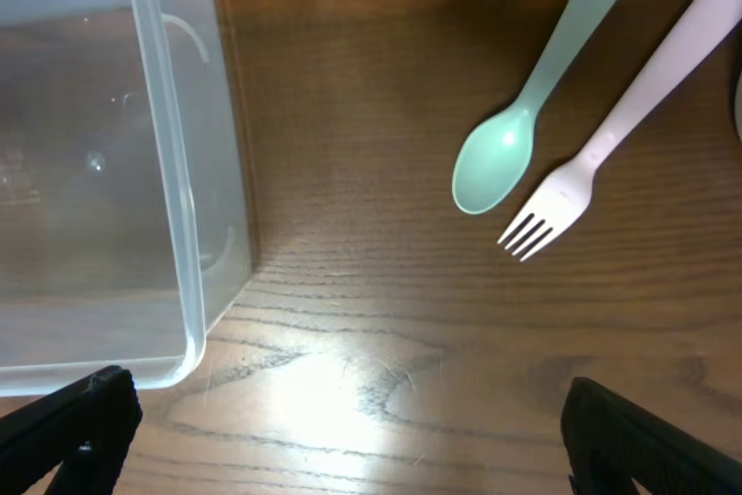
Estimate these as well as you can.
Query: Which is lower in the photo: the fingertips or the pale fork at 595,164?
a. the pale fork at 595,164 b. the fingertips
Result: b
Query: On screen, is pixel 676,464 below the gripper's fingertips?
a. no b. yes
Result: b
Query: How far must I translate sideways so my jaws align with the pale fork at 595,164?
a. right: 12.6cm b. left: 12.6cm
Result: a
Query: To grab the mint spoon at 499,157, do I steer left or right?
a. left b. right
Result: b
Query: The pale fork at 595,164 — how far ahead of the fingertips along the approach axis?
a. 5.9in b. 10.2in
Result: a
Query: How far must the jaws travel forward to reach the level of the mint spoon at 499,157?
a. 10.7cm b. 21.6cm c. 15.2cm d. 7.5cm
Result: c
